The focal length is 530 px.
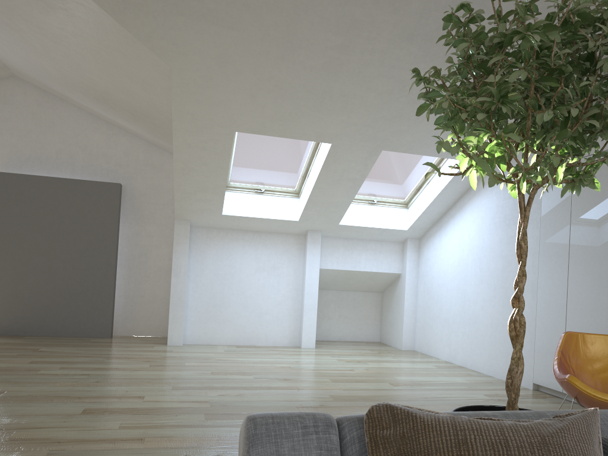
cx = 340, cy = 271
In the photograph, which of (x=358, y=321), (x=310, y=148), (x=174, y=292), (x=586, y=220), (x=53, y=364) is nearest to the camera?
(x=586, y=220)

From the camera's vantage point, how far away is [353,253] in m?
8.02

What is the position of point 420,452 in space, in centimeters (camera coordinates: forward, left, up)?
(106, -16, -36)

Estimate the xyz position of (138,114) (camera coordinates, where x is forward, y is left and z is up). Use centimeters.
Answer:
(667, 256, 199)

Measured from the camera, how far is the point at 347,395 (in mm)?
4589

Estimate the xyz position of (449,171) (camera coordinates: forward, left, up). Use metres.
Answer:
(6.61, -1.36, 1.26)

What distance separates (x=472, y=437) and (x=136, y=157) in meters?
7.97

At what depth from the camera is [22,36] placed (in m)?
5.58

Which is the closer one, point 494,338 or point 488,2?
point 488,2

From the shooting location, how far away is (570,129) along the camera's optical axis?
1602 mm

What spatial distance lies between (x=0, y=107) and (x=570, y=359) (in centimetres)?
806

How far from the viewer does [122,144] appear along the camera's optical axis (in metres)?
7.94

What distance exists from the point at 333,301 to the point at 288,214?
2.04 metres

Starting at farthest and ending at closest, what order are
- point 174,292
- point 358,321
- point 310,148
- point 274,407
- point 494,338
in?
point 358,321 > point 174,292 > point 310,148 > point 494,338 > point 274,407

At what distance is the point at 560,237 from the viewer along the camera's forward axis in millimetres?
5054

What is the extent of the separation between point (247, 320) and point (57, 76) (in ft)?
13.0

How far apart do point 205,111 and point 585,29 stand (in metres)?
4.17

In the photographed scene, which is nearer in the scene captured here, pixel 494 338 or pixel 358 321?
pixel 494 338

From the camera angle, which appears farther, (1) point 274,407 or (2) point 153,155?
(2) point 153,155

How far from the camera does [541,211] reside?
536cm

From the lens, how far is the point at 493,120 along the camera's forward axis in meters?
1.53

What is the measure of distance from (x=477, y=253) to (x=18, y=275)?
619 cm

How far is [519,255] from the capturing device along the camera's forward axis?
1.79 meters
